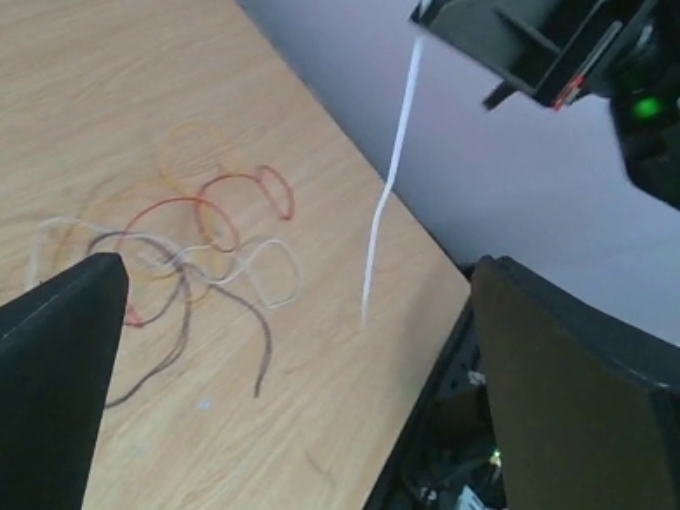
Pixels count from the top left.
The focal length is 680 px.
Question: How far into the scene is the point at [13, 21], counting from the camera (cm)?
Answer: 60

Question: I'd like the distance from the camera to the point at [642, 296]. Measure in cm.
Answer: 92

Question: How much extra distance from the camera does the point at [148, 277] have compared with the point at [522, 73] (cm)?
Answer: 25

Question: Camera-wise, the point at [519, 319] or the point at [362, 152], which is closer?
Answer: point at [519, 319]

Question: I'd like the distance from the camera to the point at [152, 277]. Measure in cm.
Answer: 58

